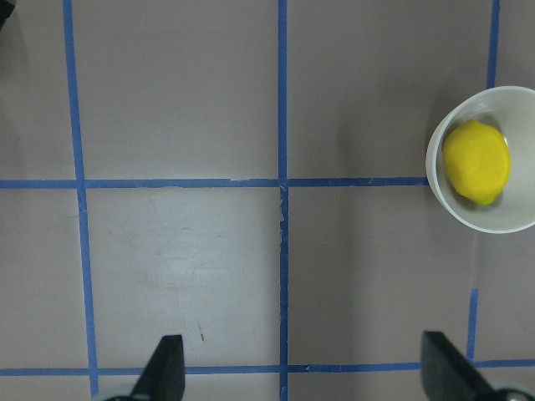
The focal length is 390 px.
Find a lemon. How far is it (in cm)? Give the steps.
Location: (476, 163)
Endpoints: (458, 194), (494, 129)
Size in pixels = √((494 − 458)² + (194 − 129)²) = 74 px
Actual size ≈ 7.7 cm
Depth = focal length × actual size / size in pixels = 390 × 7.7 / 74 = 40.6 cm
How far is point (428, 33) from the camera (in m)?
0.441
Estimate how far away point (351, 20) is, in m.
0.436
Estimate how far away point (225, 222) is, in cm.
46.6
